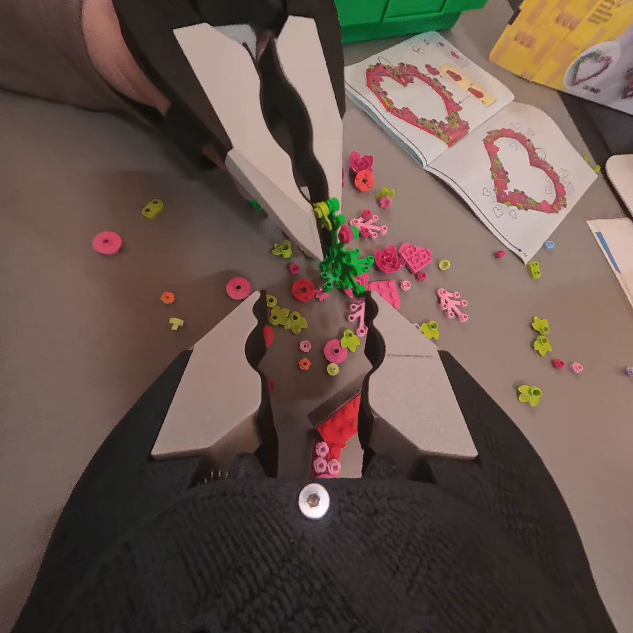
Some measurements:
<question>Where along the depth axis is the surface at (584, 469), counting from the camera in cm? Answer in a sentence.</question>
<answer>The camera is 18.6 centimeters from the surface at (584, 469).</answer>
<question>the depth at the surface at (617, 13) in cm? Tell me briefly.</question>
<answer>25.5 centimeters or so.</answer>
<question>Give me the range from the camera to the surface at (616, 556). [cm] Tell me briefly.</question>
<answer>17.3 centimeters, roughly.</answer>
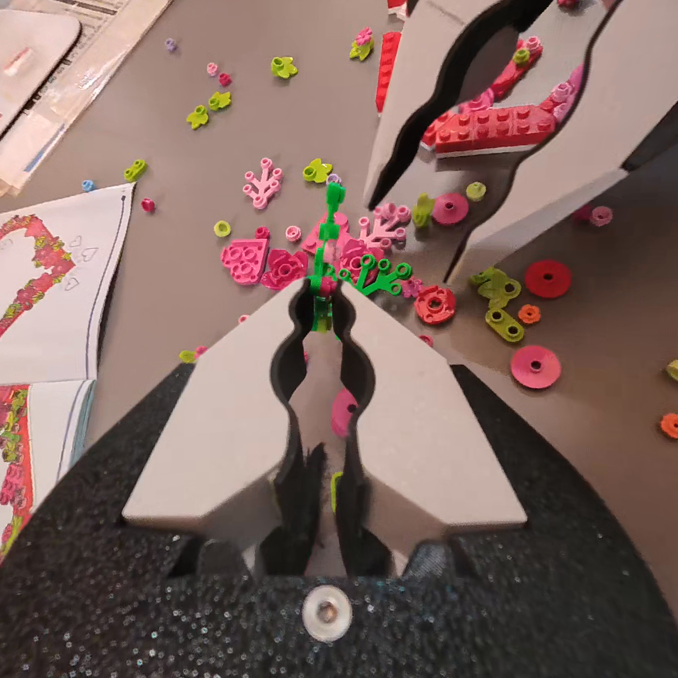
<question>Where along the depth axis is the surface at (102, 498), counting from the camera in cm? Answer in a sentence.</question>
<answer>The camera is 6.6 centimeters from the surface at (102, 498).</answer>
<question>the depth at the surface at (224, 513) in cm? Tell me briefly.</question>
<answer>6.5 centimeters or so.</answer>
<question>Give me the range from the camera to the surface at (434, 495). [cm] Tell me briefly.</question>
<answer>6.9 centimeters, roughly.</answer>
